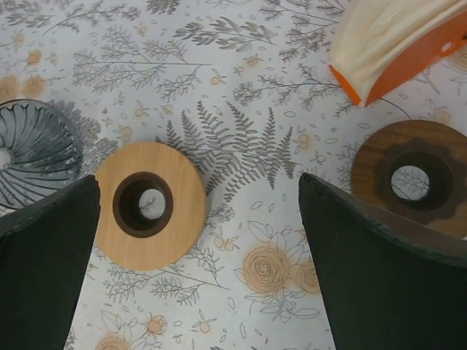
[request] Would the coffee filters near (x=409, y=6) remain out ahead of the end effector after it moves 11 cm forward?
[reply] Yes
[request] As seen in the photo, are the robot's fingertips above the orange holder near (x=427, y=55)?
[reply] No.
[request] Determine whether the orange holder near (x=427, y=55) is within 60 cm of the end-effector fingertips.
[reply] Yes
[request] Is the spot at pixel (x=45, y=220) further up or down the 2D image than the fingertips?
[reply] The spot at pixel (x=45, y=220) is further down in the 2D image.
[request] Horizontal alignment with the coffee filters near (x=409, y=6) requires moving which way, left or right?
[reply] Going by the photo, right.
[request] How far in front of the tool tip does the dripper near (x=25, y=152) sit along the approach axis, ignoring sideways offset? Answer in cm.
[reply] The dripper near (x=25, y=152): 16.9 cm.
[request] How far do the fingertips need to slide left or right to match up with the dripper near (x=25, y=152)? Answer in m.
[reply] My estimate is 0.202 m to the left.
